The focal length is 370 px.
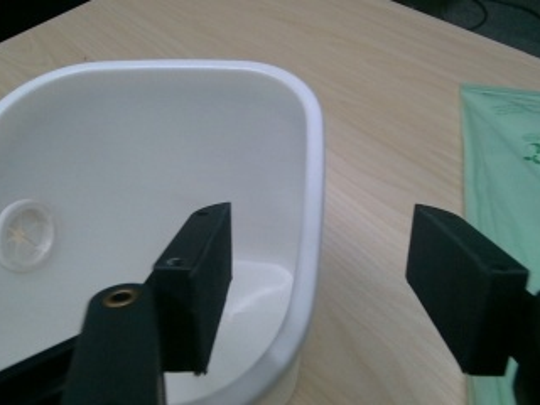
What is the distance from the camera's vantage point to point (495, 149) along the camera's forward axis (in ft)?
0.992

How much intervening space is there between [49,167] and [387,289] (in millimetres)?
212

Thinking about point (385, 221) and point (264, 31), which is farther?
point (264, 31)

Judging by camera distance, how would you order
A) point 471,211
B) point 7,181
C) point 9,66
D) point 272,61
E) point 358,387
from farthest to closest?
1. point 9,66
2. point 272,61
3. point 471,211
4. point 358,387
5. point 7,181

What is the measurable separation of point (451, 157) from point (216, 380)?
0.818 ft

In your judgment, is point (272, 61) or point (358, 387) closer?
point (358, 387)

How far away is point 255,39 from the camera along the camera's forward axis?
42.7 centimetres

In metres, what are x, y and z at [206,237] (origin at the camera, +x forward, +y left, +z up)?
(0.083, 0.014, -0.008)

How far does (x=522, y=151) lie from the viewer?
299 mm

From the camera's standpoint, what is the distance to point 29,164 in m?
0.176

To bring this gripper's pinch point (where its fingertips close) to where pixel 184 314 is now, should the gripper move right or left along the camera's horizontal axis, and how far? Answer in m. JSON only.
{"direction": "left", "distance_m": 0.030}

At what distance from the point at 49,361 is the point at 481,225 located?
279mm

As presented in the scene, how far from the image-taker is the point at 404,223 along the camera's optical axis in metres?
0.273

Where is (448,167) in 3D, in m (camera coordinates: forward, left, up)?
(0.298, -0.148, 0.029)

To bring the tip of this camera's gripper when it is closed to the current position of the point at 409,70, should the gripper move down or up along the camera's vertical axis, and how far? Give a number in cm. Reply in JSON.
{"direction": "up", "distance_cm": 14.3}

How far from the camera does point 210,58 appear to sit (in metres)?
0.414

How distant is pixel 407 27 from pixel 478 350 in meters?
0.429

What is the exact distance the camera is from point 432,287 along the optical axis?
0.286ft

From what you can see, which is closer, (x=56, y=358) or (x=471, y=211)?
(x=56, y=358)

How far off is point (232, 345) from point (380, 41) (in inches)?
13.81

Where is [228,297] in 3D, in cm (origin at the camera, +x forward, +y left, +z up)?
(25.4, 2.8, -6.6)

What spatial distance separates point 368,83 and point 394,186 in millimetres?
129

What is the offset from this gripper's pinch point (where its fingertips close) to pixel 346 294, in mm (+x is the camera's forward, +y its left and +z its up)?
(135, -39, -56)

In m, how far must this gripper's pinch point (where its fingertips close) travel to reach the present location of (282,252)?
0.139

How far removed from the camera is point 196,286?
0.231 ft

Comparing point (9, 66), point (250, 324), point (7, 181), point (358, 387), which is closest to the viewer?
point (7, 181)

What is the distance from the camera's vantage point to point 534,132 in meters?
0.308
